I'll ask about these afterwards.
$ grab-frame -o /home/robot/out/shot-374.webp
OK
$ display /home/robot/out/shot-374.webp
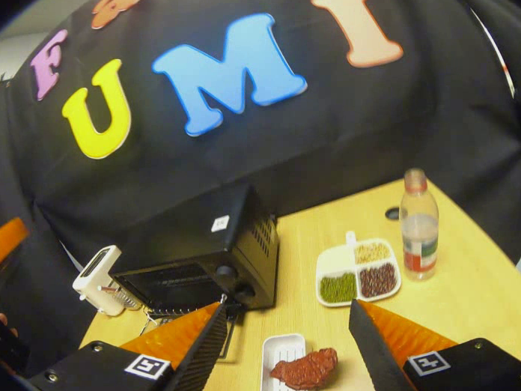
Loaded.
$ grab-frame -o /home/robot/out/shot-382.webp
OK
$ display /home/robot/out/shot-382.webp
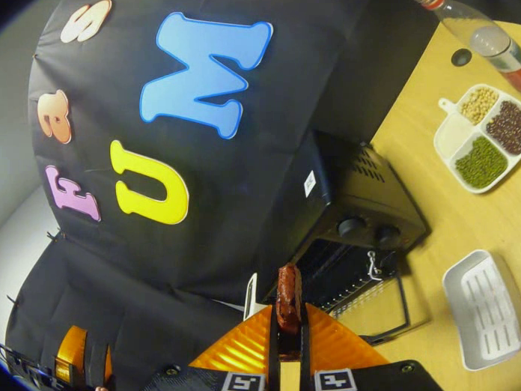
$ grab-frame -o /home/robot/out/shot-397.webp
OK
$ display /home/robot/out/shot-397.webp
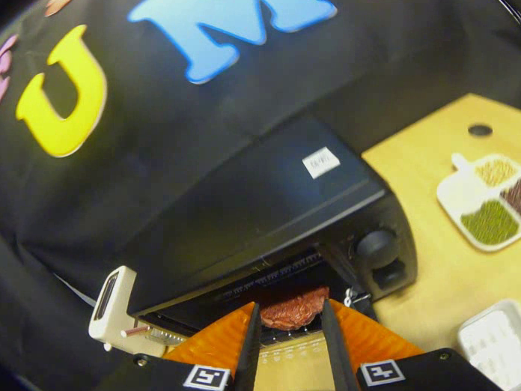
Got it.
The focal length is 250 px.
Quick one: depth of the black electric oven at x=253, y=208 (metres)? Its depth is about 0.236m.
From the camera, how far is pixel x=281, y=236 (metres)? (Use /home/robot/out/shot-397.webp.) That's 0.183m.
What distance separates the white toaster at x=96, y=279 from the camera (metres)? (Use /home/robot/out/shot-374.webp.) Depth: 0.561m.
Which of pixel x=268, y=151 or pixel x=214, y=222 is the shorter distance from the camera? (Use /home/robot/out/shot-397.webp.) Pixel x=214, y=222 is closest.
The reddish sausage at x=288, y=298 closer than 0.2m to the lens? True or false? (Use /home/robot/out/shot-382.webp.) true
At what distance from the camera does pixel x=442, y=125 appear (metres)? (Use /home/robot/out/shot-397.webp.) Roughly 0.394m.
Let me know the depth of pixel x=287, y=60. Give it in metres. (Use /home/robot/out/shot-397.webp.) I'd estimate 0.384m.
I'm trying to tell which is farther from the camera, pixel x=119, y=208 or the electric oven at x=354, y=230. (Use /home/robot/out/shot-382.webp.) pixel x=119, y=208
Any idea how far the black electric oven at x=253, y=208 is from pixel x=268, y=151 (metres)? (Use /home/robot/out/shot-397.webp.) Around 0.125m, point to point.
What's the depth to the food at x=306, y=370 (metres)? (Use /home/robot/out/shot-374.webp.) I'd estimate 0.216m.
